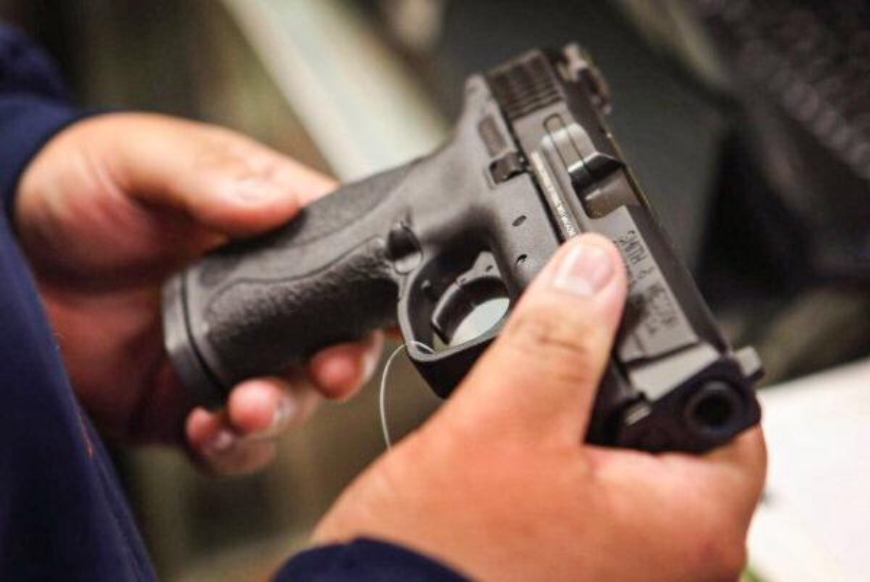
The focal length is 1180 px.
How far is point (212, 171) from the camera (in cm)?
42.0
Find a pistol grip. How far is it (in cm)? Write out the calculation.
Location: (286, 291)
Edges: (173, 363), (402, 203)
Size in the image = √((402 - 173)² + (363 - 203)²) = 279 px
Physical size ≈ 9.2 cm
Distance = focal length × physical size / size in the image = 1180 × 9.2 / 279 = 38.9 cm
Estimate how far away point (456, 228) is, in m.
0.361
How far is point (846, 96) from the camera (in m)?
0.439
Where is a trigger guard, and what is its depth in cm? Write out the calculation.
Location: (438, 360)
Edges: (403, 283), (461, 379)
Size in the image = √((461 - 403)² + (379 - 283)²) = 112 px
Physical size ≈ 3.2 cm
Distance = focal length × physical size / size in the image = 1180 × 3.2 / 112 = 33.7 cm
